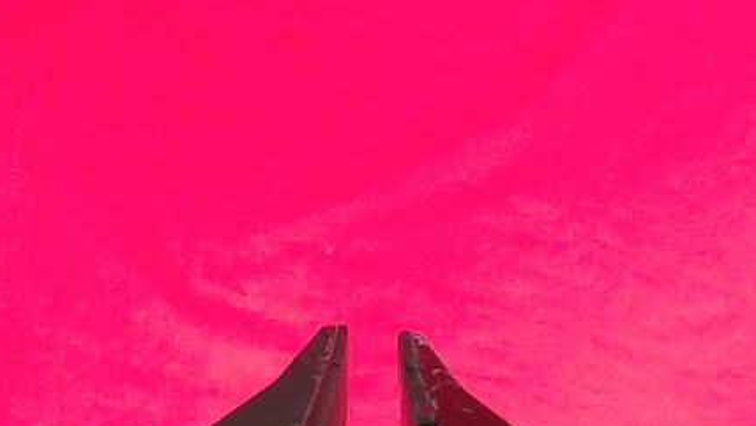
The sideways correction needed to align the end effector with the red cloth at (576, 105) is 6.6 cm right.
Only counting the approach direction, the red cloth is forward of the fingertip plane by 10.5 cm.
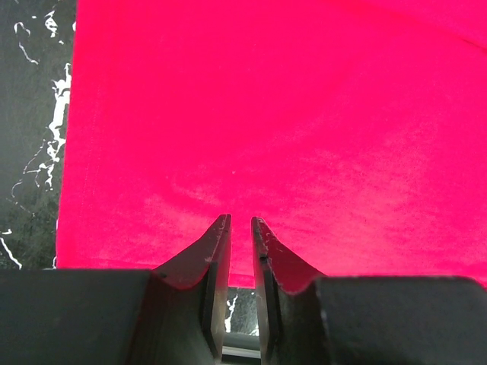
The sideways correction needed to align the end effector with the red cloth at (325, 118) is 6.1 cm right.
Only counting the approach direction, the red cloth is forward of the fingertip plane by 9.8 cm.
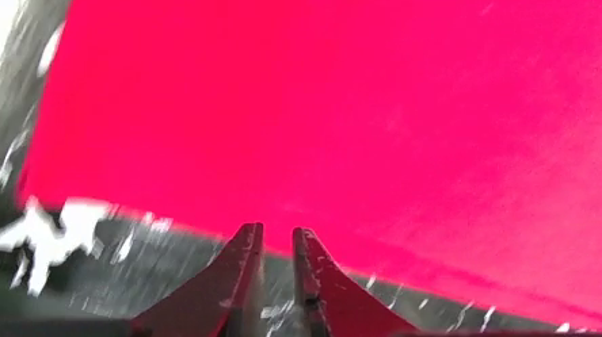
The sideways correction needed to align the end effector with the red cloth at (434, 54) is 5.2 cm right.
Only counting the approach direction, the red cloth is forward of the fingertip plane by 6.4 cm.
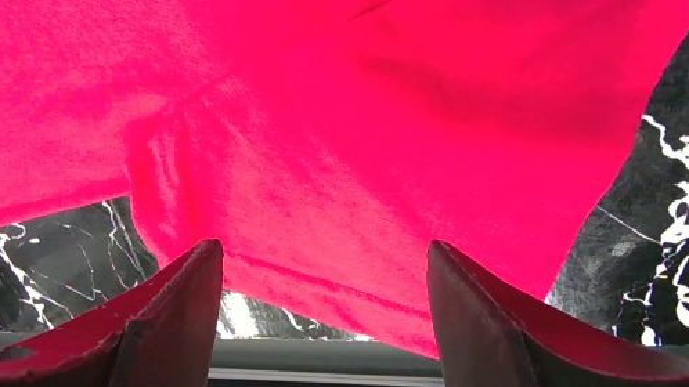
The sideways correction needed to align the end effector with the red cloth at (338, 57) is 0.5 cm right.
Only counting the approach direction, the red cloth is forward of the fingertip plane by 7.2 cm.
